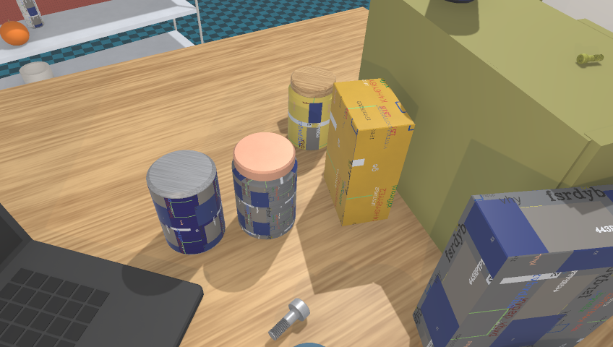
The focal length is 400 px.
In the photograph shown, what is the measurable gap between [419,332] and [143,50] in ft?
5.46

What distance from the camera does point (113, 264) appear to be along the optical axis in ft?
1.51

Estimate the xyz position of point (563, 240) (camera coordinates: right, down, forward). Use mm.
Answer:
(178, 46, 279)

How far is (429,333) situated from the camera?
40.4 cm

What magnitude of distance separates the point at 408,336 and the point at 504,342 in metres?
0.09

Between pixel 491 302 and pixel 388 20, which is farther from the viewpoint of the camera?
pixel 388 20

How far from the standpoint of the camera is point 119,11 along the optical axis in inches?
60.59

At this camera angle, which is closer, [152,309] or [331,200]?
[152,309]

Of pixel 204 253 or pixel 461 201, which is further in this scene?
pixel 204 253

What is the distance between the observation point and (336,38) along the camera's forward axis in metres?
0.91

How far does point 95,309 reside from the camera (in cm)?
42.2

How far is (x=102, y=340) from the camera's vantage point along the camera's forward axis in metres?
0.40

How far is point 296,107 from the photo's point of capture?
580 mm

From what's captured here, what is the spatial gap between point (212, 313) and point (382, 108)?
0.29 metres

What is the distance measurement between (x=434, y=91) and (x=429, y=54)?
0.04 metres

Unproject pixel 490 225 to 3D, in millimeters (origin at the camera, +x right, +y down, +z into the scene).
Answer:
(131, 37, 286)

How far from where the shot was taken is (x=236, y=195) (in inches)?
18.76
